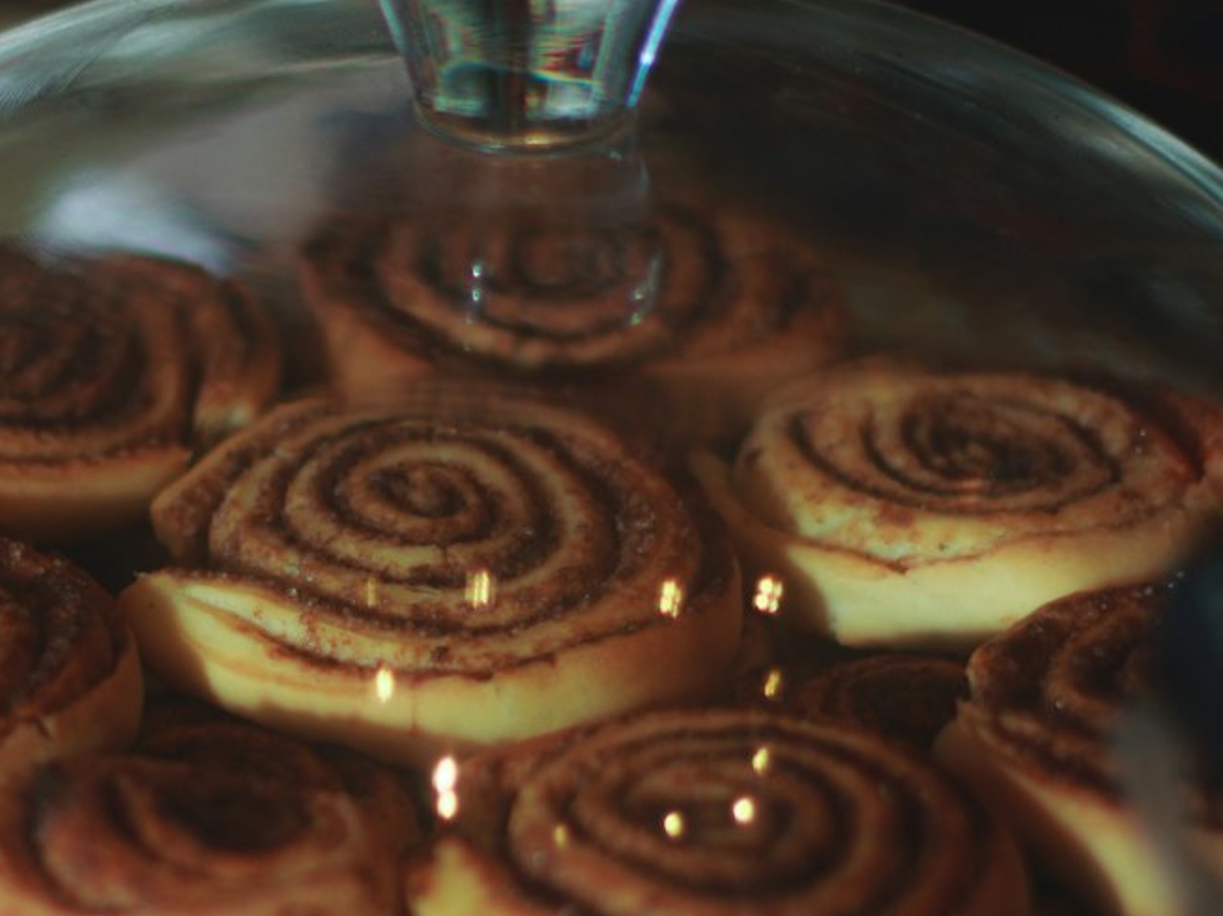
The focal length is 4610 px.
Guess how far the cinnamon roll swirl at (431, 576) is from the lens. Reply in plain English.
The distance from the camera to the cinnamon roll swirl at (431, 576) comes out to 0.582 m.
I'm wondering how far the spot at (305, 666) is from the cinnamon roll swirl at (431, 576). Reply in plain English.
Measured in 3D, the distance from the cinnamon roll swirl at (431, 576) to the spot at (305, 666) is 0.020 m.
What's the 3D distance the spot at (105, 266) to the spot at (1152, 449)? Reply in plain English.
distance from the spot at (105, 266) to the spot at (1152, 449) is roughly 0.145 m
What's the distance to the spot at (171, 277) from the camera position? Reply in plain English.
From where the picture was taken, the spot at (171, 277) is about 0.637 m away.
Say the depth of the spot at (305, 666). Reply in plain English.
The spot at (305, 666) is at a depth of 0.576 m.
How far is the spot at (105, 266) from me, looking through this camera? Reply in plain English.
The range from the camera to the spot at (105, 266) is 0.639 m.
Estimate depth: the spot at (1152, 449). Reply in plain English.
The camera is separated from the spot at (1152, 449) by 0.621 m.
